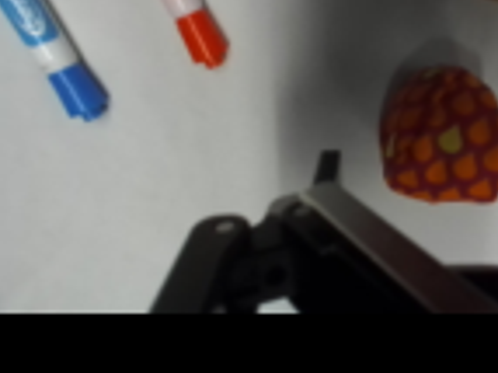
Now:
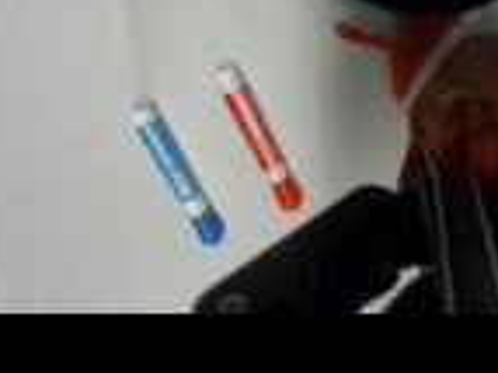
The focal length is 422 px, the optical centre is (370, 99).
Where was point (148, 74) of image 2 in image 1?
out of view
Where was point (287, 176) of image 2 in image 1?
[201, 8]
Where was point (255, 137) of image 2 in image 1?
out of view
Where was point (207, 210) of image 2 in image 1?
[75, 64]
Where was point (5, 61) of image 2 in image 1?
out of view
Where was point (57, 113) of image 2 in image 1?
out of view
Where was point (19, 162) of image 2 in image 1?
out of view
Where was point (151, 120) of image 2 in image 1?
out of view
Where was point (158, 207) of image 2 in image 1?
out of view
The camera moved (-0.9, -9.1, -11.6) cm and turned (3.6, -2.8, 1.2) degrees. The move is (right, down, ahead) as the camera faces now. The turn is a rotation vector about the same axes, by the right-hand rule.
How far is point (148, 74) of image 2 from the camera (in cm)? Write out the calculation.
Same point in image 1: out of view, so can't triangulate
Estimated depth ≈ 32.1 cm
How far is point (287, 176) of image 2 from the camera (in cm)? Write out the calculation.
Same point in image 1: (201, 8)
Lens distortion: small
Corrected for the turn = (201, 8) rotated by (-3.6, 2.8, -1.2) degrees = (225, 40)
Disparity in y = 40 - 176 = -136 px
Pixels from centre = 40 - 99 = -59 px
Depth = (focal length × move down - pixels from centre × move ahead) / disparity = (422 × (-9.1) - (-59) × (-11.6)) / (-136) = (-3840.2 - 684.4) / (-136) = -4524.6 / (-136) = 33.3 cm
